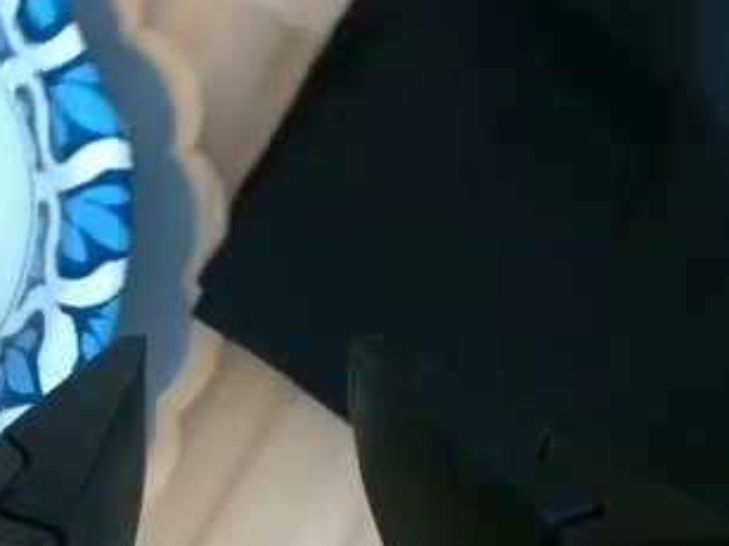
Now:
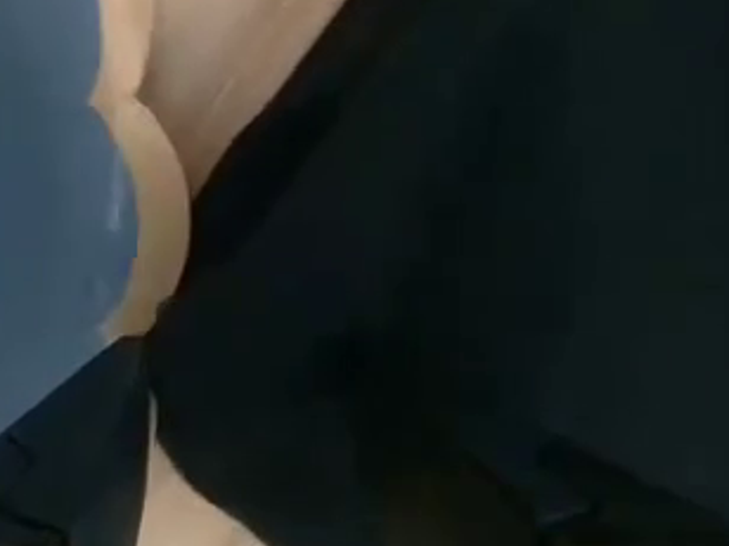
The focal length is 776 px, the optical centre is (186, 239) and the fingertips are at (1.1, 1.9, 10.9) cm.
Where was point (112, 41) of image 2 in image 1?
[184, 118]
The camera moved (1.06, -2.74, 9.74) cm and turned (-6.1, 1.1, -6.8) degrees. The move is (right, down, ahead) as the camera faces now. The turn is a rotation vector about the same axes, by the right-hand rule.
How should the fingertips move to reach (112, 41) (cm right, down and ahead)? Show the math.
Match in image 1: (184, 118)
Lens distortion: small
With the camera's turn undone = (184, 118) rotated by (6.1, -1.1, 6.8) degrees = (189, 32)
Disparity in x = 189 - 112 = 77 px
Pixels from centre = 189 - 186 = 3 px
Depth = (focal length * move right - pixels from centre * move ahead) / disparity = (776 * 1.06 - 3 * 9.74) / 77 = (822.56 - 29.22) / 77 = 793.34 / 77 = 10.3 cm
Right of the camera = (x - centre x) * depth / focal length = (112 - 186) * 10.3 / 776 = -1.0 cm
Down from the camera = (y - centre y) * depth / focal length = (41 - 239) * 10.3 / 776 = -2.6 cm
From the fingertips = (right, down, depth) - fingertips = (-1.0, -2.6, 10.3) - (1.1, 1.9, 10.9) = (-2.1, -4.5, -0.6) cm
Between the fingers? no
